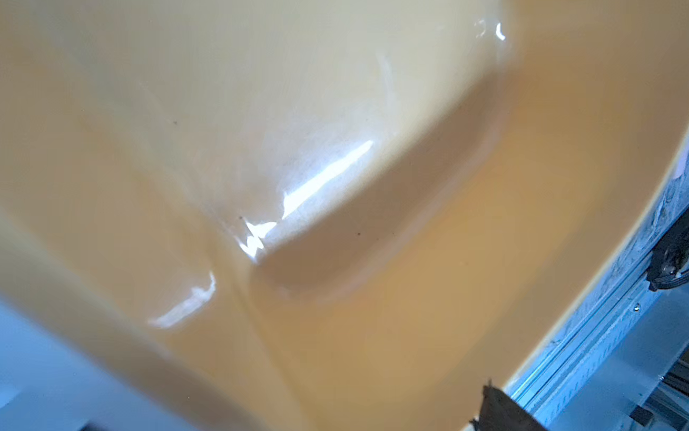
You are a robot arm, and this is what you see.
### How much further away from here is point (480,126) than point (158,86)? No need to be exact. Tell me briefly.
The gap is 75 millimetres.

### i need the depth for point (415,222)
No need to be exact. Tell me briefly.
158 millimetres.

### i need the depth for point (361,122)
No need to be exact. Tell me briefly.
125 millimetres, roughly.

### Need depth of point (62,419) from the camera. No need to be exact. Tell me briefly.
101 millimetres, roughly.

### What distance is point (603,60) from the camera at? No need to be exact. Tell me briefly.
128 millimetres or so.

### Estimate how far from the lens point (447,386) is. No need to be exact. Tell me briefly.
Close to 117 millimetres.

